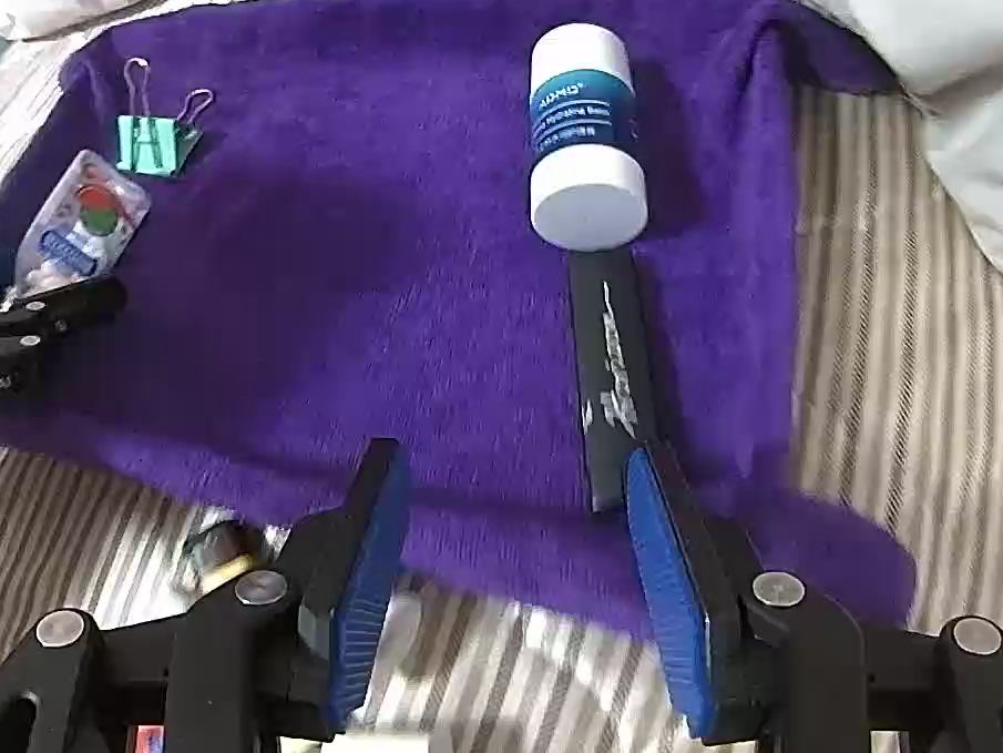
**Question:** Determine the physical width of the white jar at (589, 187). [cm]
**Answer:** 3.2 centimetres

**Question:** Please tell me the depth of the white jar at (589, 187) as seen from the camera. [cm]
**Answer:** 19.6 centimetres

